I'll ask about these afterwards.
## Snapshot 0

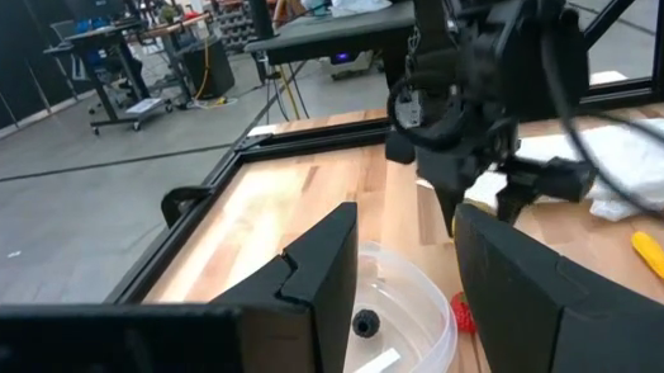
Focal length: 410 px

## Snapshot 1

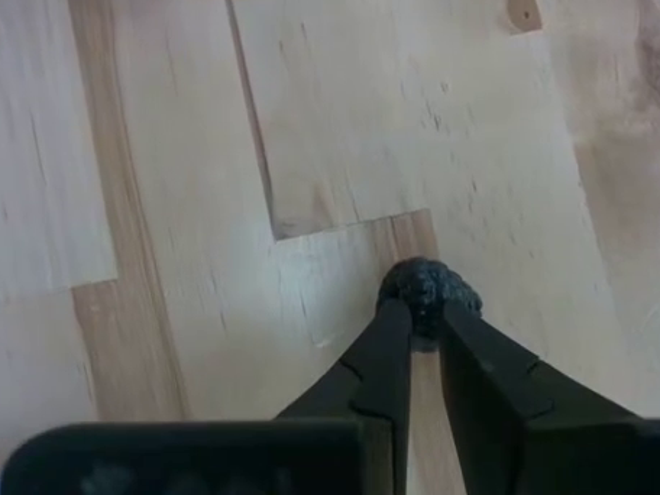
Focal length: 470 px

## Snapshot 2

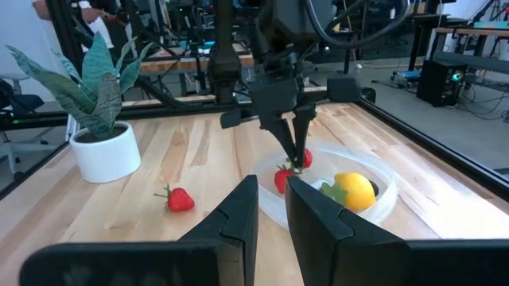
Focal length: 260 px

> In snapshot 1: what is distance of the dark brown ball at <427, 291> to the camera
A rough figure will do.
11 cm.
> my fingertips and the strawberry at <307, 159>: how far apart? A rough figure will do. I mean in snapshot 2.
27 cm.
